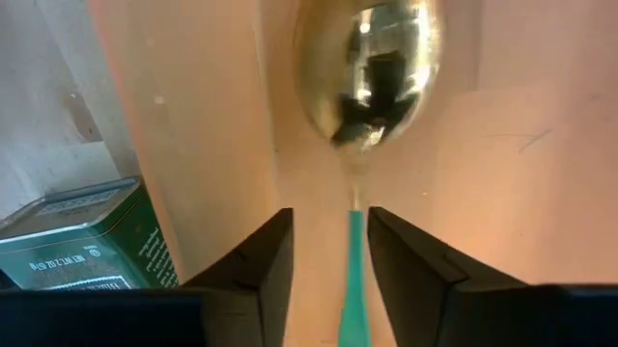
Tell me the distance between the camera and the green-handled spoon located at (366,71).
89 mm or so.
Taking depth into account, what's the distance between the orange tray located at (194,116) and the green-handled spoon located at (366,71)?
Close to 70 mm.
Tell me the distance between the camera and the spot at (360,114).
93 mm or so.
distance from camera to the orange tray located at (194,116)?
I'd estimate 123 mm.
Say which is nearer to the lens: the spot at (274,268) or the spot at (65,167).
The spot at (274,268) is closer to the camera.
